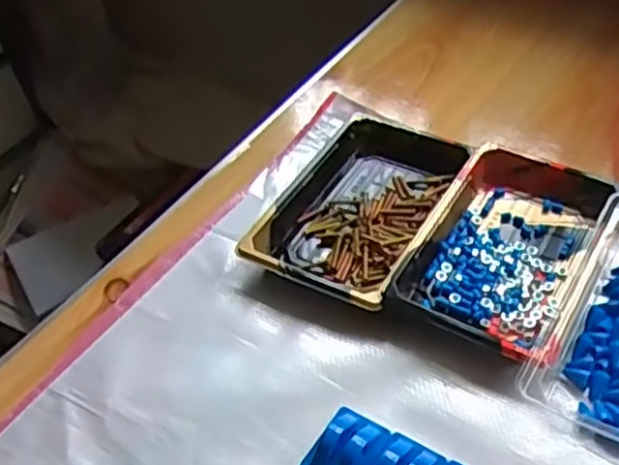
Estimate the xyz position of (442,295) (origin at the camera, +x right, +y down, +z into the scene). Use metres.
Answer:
(0.085, 0.041, 0.455)

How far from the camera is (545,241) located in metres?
0.477

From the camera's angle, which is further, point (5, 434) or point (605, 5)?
point (605, 5)

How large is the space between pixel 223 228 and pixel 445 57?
0.268 meters

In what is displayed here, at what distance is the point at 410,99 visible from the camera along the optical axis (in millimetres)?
621

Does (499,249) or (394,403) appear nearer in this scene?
(394,403)

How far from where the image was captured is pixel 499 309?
44.1 centimetres

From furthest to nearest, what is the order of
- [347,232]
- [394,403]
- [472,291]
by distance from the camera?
[347,232]
[472,291]
[394,403]

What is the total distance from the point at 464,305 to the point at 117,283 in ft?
0.782

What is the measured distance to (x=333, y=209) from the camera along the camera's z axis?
0.525m

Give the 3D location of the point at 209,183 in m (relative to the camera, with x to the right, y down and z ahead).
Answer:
(-0.077, -0.037, 0.572)

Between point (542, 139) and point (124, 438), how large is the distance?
0.375 metres

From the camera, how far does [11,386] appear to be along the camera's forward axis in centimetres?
45.8

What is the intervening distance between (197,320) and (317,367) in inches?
3.55

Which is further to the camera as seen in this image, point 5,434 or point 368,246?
point 368,246

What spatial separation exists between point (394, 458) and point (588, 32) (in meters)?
0.468

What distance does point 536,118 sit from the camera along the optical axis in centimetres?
58.7

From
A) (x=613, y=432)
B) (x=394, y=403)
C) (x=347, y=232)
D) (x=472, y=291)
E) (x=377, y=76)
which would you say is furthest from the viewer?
(x=377, y=76)

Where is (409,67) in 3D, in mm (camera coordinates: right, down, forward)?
(90, -147, 648)

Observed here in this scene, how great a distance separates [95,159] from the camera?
1.217m

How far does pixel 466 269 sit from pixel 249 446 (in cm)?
17.7

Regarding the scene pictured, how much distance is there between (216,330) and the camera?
469 mm

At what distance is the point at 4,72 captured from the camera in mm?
1175
